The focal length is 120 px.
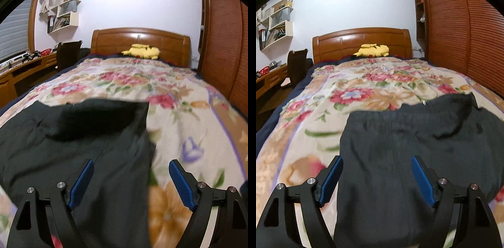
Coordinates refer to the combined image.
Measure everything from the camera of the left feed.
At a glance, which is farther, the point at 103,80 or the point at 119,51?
the point at 119,51

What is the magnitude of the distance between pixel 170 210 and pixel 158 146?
0.445 feet

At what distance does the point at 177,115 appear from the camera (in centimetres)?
33.8

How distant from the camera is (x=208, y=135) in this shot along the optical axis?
266 millimetres

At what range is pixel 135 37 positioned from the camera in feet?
4.527

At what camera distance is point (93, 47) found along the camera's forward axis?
5.021 ft

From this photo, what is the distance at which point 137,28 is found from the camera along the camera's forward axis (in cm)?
131.2

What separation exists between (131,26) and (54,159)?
186.7 centimetres

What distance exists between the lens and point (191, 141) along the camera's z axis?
256mm

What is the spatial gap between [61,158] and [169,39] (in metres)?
1.833

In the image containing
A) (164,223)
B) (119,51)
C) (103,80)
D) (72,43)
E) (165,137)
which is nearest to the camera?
(164,223)

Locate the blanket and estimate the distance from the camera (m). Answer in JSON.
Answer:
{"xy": [199, 124], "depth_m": 0.304}

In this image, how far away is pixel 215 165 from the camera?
0.644 feet

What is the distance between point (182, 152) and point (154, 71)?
2.545 ft

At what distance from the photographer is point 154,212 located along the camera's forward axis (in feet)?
0.456

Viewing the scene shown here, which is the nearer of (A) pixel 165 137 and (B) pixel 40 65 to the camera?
(A) pixel 165 137

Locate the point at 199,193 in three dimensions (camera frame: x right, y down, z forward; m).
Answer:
(0.049, 0.045, 0.058)

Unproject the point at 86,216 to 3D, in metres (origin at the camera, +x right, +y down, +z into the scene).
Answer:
(-0.053, 0.124, 0.123)
